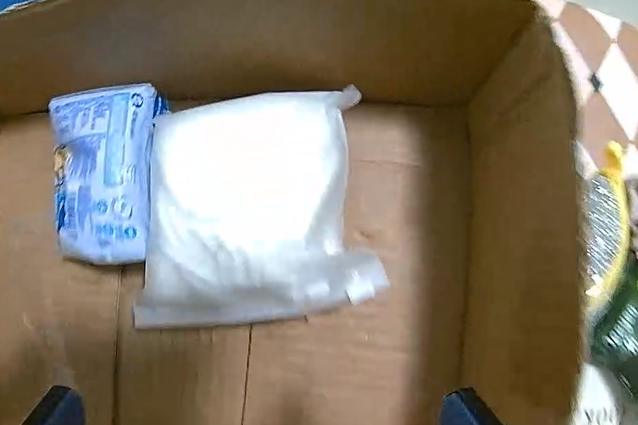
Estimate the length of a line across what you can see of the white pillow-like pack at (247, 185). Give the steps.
Actual span ~ 10.7 cm
Edge pixels: (237, 98), (263, 322)
Apparent span = sqrt((263 - 237)**2 + (322 - 98)**2) = 226 px
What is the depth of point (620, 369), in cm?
19.3
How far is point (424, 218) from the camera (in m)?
0.22
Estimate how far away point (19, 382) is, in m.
0.25
